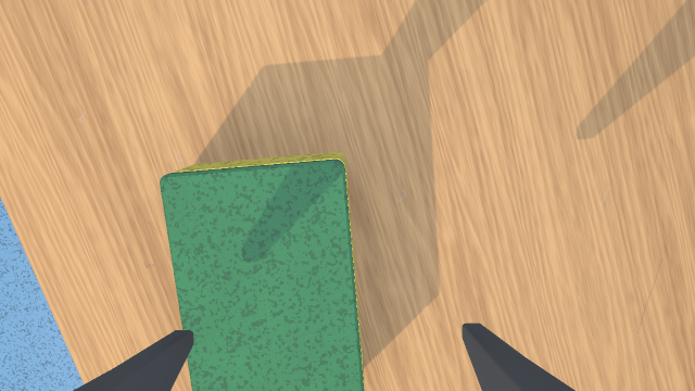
To line up on the sponge at pixel (266, 273), the camera view shows the gripper should go up.
According to the wrist camera, pixel (571, 83) sits relative to the claw's center line at 8.8 cm up.
Between pixel (305, 49) and pixel (604, 306), the end-of-arm tool is nearest to pixel (305, 49).
The sideways correction needed to align the end effector with the sponge at pixel (266, 273) is 2.4 cm to the left.
